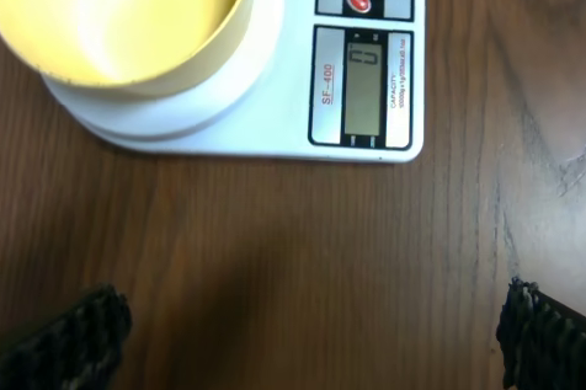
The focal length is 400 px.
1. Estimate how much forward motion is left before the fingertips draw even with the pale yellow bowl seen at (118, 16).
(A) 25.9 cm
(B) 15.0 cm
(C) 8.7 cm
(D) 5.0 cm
B
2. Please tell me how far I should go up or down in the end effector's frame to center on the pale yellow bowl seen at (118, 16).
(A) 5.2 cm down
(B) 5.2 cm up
B
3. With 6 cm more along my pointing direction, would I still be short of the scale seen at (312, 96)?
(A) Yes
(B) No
A
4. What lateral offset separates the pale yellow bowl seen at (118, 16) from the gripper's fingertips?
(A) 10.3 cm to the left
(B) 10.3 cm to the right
A
